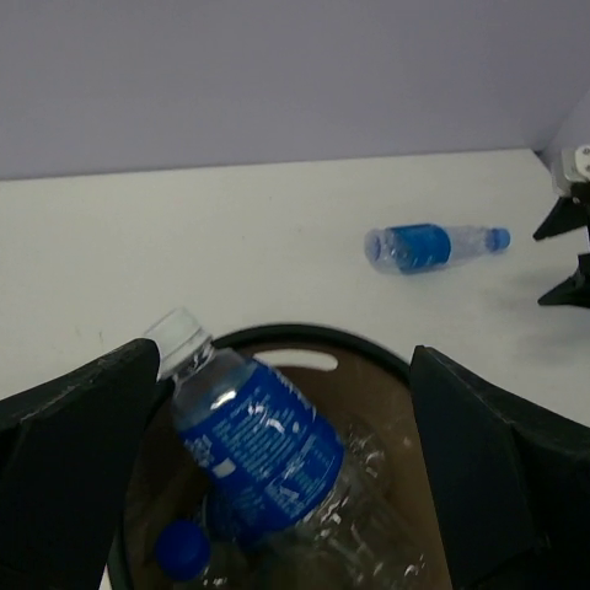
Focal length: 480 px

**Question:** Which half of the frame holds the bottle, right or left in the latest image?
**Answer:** right

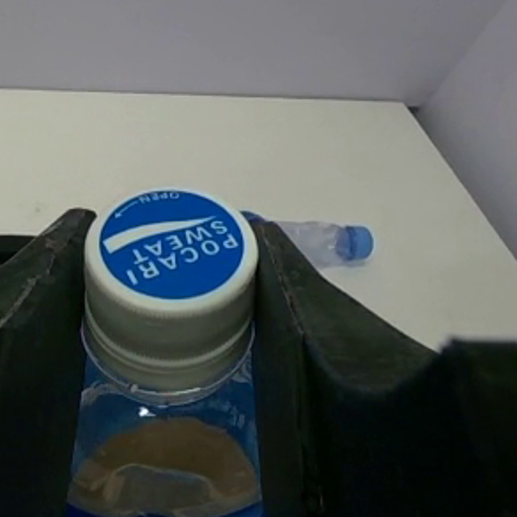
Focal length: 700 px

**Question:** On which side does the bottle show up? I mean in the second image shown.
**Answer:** left

